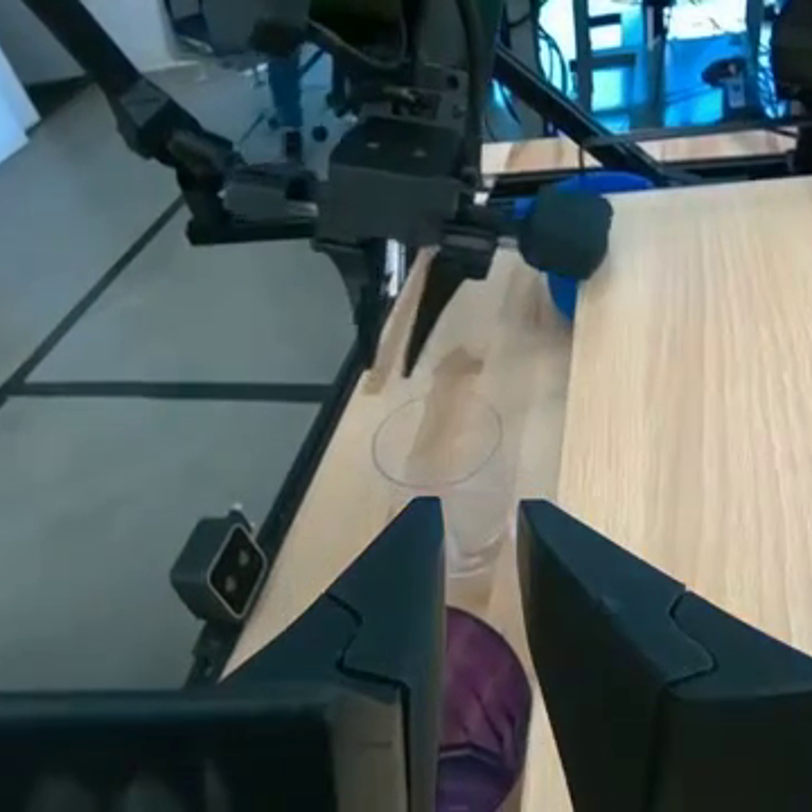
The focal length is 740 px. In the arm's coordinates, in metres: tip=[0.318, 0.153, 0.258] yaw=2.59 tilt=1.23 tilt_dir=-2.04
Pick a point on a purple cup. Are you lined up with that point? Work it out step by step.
Purple cup: at (474, 664)
Going straight down, the gripper lands: below the image
Gap right in the image ≈ -0.032 m
Gap up in the image ≈ 0.074 m
Image right, in the arm's axes = (cos(yaw), sin(yaw)) = (cos(2.59), sin(2.59)) = (-0.852, 0.524)
Image up, in the arm's axes = (-sin(yaw), cos(yaw)) = (-0.524, -0.852)
Move = gap right · image right + gap up · image up = -0.032 · (-0.852, 0.524) + 0.074 · (-0.524, -0.852) = (-0.012, -0.080) m
New position = tip + move = (0.318, 0.153) + (-0.012, -0.080) = (0.306, 0.073) m
Distance to move = √((-0.012)² + (-0.080)²) = 0.081 m
Lined up (within 0.02 m)? 0.081 ≥ 0.02, so no
